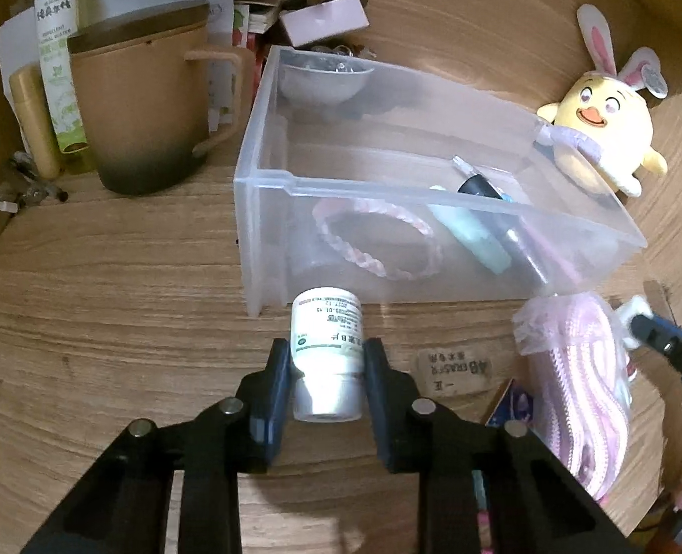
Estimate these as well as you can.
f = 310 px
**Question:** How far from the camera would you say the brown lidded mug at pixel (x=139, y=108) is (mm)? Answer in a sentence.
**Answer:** The range from the camera to the brown lidded mug at pixel (x=139, y=108) is 119 mm.

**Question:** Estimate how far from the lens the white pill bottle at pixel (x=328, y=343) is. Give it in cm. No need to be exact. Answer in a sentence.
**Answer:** The white pill bottle at pixel (x=328, y=343) appears at a camera distance of 11 cm.

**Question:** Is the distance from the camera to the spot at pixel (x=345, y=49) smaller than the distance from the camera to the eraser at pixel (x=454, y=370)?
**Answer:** no

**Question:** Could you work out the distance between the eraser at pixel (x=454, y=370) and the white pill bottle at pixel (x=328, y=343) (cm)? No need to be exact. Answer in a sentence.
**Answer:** The distance of the eraser at pixel (x=454, y=370) from the white pill bottle at pixel (x=328, y=343) is about 6 cm.

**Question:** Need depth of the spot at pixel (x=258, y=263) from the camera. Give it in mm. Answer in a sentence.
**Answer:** The spot at pixel (x=258, y=263) lies at roughly 109 mm from the camera.

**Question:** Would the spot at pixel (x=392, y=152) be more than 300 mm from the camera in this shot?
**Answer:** no

